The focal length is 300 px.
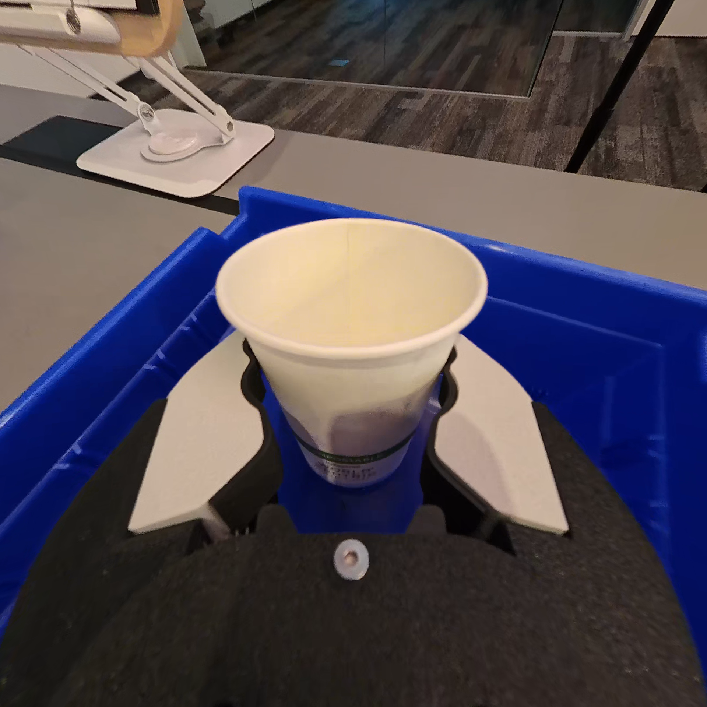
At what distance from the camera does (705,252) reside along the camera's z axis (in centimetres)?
24.6

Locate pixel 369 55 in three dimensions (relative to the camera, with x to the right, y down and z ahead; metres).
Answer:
(0.138, -2.570, 2.560)

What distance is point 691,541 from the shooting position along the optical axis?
8.4cm

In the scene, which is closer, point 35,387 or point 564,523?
point 564,523

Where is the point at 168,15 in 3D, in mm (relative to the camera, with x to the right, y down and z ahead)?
(-125, -227, 199)

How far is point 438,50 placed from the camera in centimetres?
250.3

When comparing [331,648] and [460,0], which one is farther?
[460,0]

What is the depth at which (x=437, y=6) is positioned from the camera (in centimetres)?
318.0

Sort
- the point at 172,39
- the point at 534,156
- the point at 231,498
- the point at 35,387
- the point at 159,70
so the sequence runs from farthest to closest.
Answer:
the point at 534,156, the point at 159,70, the point at 172,39, the point at 35,387, the point at 231,498

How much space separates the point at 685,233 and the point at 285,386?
1.210ft

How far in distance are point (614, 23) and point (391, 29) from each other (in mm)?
1892

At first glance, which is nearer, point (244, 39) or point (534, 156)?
point (534, 156)

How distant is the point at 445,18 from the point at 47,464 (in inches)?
177.66

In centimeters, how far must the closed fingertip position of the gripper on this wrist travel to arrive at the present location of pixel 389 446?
5.5

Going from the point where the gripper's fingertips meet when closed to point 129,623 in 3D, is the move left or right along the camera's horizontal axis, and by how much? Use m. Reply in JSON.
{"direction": "left", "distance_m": 0.031}

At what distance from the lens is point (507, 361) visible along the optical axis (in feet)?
0.553

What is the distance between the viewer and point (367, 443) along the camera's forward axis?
0.114 m

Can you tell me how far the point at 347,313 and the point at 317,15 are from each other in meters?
4.954

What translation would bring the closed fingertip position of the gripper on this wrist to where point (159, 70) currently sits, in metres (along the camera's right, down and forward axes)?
(-0.182, -0.256, 0.136)

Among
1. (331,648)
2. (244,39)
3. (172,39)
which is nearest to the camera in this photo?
(331,648)

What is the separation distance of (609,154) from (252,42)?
3471mm

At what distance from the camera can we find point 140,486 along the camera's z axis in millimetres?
62

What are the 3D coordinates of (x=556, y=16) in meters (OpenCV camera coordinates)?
(1.842, -3.067, 2.695)

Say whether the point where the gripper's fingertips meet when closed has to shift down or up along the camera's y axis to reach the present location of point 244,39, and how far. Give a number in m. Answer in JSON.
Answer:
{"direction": "up", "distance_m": 3.219}

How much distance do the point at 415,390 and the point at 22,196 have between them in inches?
21.08

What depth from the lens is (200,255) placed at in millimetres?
142

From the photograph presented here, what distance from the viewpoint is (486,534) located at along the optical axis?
0.062 meters
